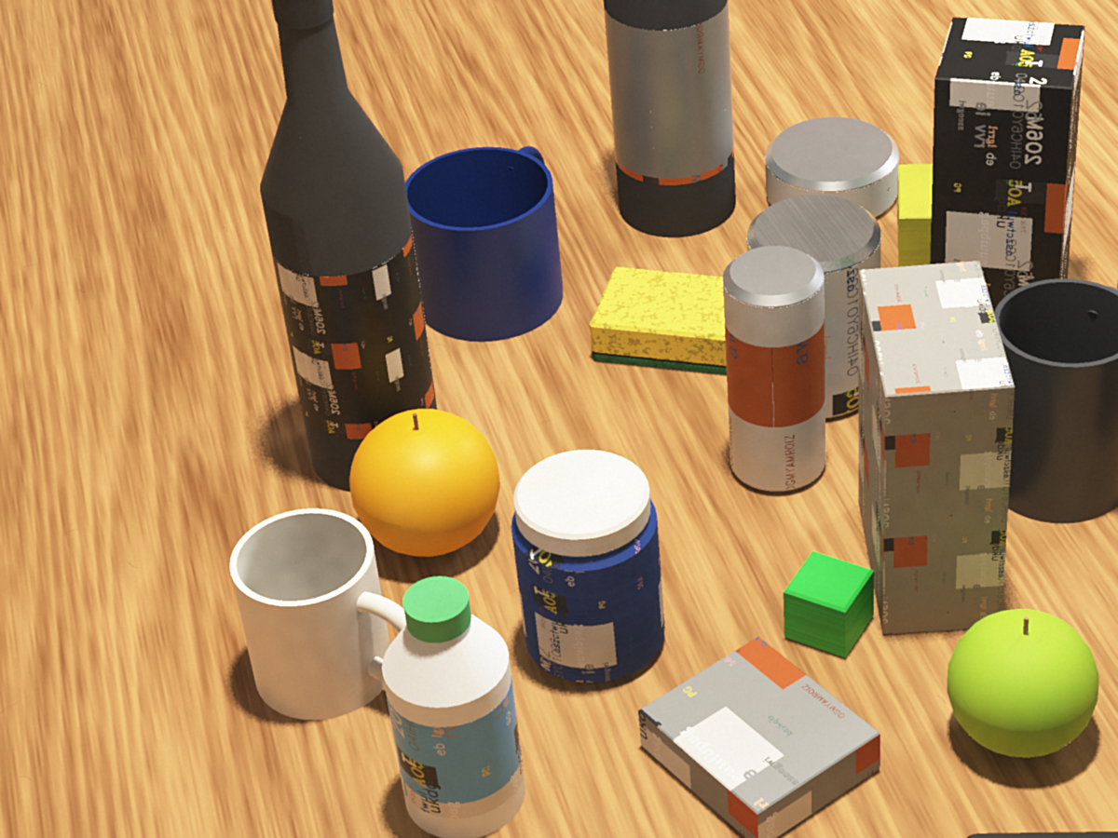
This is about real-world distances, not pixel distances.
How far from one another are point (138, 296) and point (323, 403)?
0.256 meters

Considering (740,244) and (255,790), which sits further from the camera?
(740,244)

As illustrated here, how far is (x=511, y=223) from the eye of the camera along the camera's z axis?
54.16 inches

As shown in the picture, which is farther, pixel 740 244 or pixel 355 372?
pixel 740 244

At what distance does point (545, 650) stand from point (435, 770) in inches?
4.57

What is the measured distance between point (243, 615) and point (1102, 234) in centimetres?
61.5

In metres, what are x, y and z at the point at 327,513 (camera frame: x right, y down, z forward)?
(-0.117, 0.048, 1.188)

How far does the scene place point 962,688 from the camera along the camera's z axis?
3.626ft

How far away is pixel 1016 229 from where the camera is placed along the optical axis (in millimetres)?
1320

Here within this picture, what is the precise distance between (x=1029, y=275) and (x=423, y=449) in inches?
14.50

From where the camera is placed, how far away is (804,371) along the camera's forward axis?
1242 mm

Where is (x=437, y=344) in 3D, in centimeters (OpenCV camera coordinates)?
(-7.4, -4.6, 142.6)

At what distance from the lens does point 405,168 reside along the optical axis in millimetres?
1583

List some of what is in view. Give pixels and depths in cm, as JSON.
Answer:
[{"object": "box", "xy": [1006, 149], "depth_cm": 128.9}, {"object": "sponge", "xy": [661, 321], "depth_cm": 137.8}]

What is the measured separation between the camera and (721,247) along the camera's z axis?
4.863 ft

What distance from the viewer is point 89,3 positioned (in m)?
1.803

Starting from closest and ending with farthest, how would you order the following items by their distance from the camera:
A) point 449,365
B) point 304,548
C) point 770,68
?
point 304,548, point 449,365, point 770,68

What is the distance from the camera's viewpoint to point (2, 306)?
149.4cm
